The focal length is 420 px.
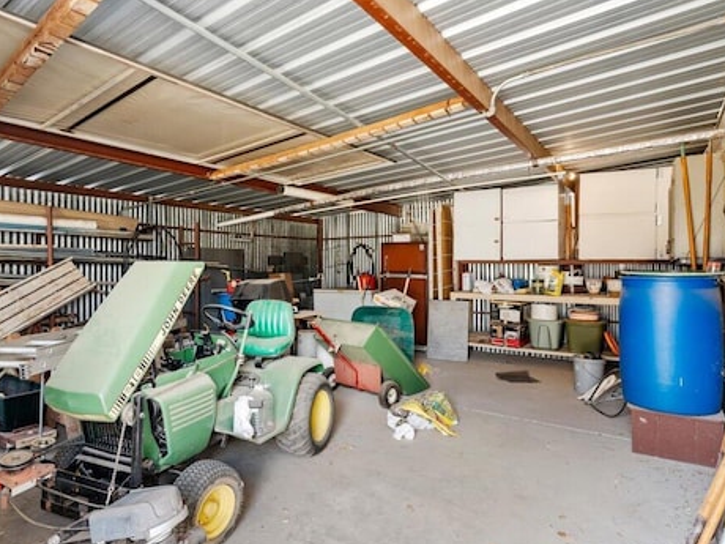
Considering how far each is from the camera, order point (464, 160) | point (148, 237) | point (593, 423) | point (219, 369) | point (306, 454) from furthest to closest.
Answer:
point (148, 237) → point (464, 160) → point (593, 423) → point (306, 454) → point (219, 369)

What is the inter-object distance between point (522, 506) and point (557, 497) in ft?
0.95

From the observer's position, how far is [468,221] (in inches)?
282

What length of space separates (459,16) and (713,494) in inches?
104

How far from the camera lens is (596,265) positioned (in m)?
7.29

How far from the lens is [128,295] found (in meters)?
2.35

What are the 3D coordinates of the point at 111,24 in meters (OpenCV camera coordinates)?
(-1.41, -1.38, 2.23)

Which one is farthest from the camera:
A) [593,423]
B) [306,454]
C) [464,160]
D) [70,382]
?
[464,160]

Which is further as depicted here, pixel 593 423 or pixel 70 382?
pixel 593 423

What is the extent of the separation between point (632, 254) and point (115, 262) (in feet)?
24.8

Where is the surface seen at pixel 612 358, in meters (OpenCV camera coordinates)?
(3.22, 1.16, 5.96)

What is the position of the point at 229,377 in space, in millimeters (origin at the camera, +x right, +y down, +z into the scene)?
(-926, 729, 2783)

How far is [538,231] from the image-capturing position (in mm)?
6655

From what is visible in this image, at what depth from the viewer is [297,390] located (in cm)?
314

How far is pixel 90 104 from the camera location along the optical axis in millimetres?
3161

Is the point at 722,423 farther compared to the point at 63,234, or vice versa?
the point at 63,234

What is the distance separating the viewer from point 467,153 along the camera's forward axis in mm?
5385

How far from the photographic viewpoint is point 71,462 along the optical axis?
2.15 metres

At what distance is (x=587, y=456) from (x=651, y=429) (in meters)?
0.51

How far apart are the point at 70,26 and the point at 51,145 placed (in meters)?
2.24

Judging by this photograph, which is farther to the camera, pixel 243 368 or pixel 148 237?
pixel 148 237

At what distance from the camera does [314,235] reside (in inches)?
441

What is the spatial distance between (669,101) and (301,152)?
3.33 meters
